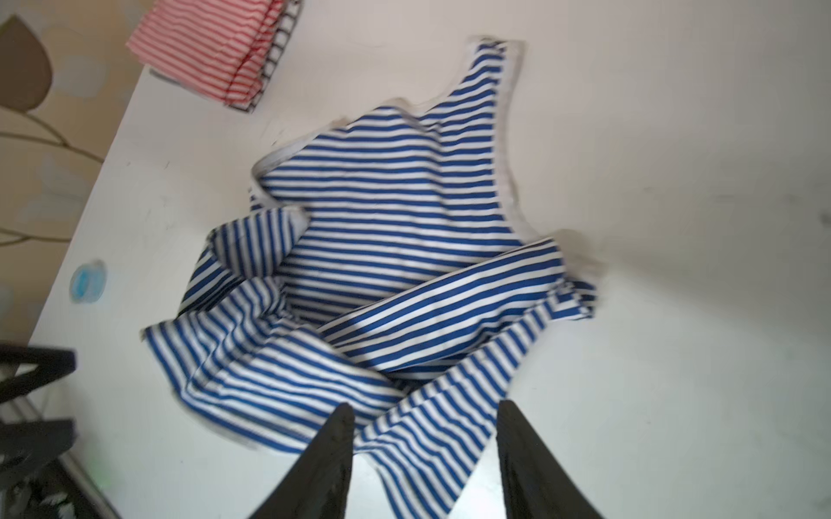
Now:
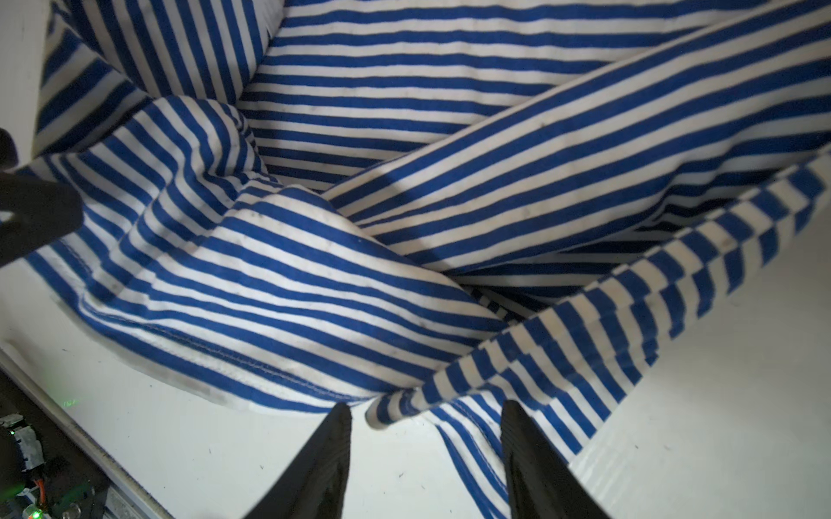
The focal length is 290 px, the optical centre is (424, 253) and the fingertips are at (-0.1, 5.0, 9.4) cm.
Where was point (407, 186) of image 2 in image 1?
[362, 325]
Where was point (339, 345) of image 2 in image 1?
[318, 416]
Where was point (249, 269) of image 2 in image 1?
[278, 371]
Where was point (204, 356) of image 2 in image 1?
[247, 421]
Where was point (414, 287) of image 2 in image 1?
[361, 380]
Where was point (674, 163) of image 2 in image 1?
[478, 319]
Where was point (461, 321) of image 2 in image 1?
[383, 398]
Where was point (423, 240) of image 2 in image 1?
[367, 354]
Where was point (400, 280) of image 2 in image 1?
[354, 376]
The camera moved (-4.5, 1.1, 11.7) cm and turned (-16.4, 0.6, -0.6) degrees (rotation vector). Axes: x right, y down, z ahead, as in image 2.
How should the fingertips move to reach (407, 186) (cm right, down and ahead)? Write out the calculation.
In image 1: (362, 325)
Lens distortion: small, but non-square pixels can throw off triangulation
Depth ≈ 12.6 cm
Right of the camera ≈ -0.8 cm
Down from the camera ≈ -2.7 cm
Offset = (right, down, depth) - fingertips = (-0.8, -2.7, 12.6) - (-0.1, 5.0, 9.4) = (-0.7, -7.7, 3.2) cm
Between the fingers? no
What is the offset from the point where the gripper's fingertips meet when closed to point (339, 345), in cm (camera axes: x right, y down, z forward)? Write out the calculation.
In image 1: (318, 416)
Lens distortion: small, but non-square pixels can throw off triangulation
Depth ≈ 11.5 cm
Right of the camera ≈ -3.4 cm
Down from the camera ≈ 3.4 cm
Offset = (right, down, depth) - fingertips = (-3.4, 3.4, 11.5) - (-0.1, 5.0, 9.4) = (-3.3, -1.6, 2.1) cm
Between the fingers? no
